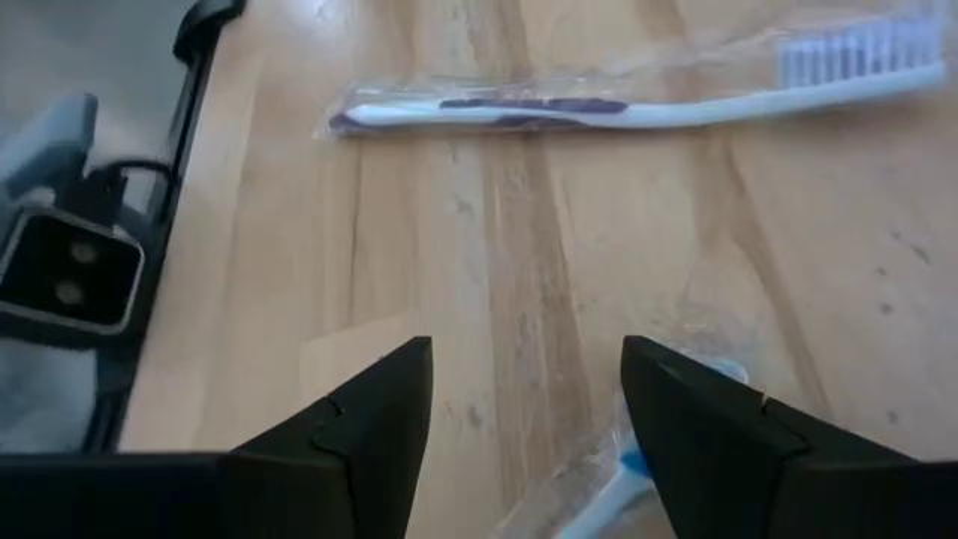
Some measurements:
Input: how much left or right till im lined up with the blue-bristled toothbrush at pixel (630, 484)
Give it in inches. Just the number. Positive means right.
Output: +0.8
